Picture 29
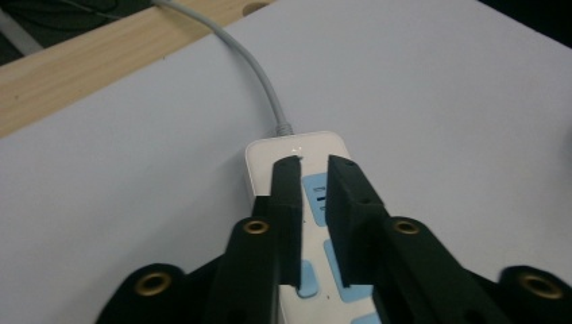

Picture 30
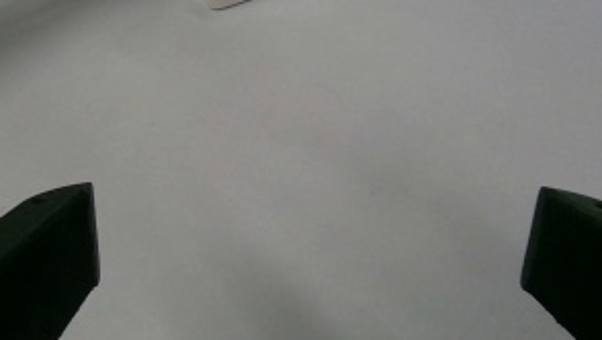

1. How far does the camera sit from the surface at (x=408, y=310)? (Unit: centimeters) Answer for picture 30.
15.3
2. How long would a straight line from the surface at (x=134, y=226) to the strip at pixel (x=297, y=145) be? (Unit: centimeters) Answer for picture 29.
11.8
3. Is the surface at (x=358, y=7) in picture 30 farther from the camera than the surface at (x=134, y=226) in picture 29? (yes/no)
Yes.
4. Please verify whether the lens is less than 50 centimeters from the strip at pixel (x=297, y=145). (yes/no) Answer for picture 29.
Yes.
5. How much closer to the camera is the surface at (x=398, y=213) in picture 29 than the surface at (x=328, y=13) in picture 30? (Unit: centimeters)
3.9
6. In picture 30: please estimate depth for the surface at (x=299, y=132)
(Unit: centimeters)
20.9
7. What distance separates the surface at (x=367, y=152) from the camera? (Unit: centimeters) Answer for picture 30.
19.4
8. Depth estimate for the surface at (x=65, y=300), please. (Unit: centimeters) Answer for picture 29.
16.1
